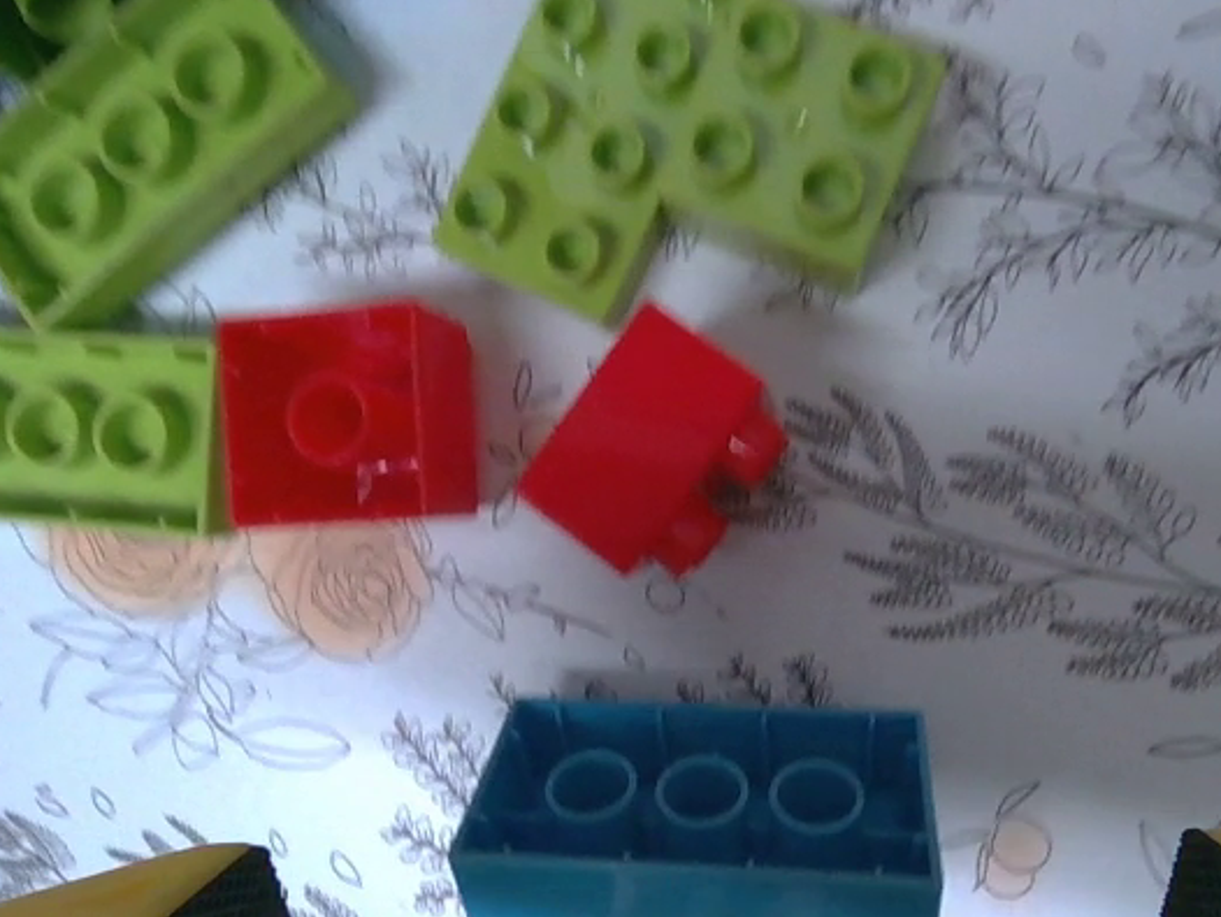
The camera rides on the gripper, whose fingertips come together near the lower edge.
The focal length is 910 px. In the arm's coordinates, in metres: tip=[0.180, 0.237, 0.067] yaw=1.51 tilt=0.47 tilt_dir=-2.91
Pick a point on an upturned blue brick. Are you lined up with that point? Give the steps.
Upturned blue brick: pixel (699, 829)
Spot straight below the gripper: (756, 795)
Offset right in the image ≈ -0.007 m
Offset up in the image ≈ -0.003 m
Image right, in the arm's axes = (cos(yaw), sin(yaw)) = (cos(1.51), sin(1.51)) = (0.061, 0.998)
Image up, in the arm's axes = (-sin(yaw), cos(yaw)) = (-0.998, 0.061)
Move = offset right × image right + offset up × image up = -0.007 × (0.061, 0.998) + (-0.003) × (-0.998, 0.061) = (0.003, -0.007) m
Goal = tip + move = (0.180, 0.237) + (0.003, -0.007) = (0.183, 0.230) m
Distance to move = √(0.003² + (-0.007)²) = 0.008 m
Lined up (within 0.02 m)? 0.008 < 0.02, so yes
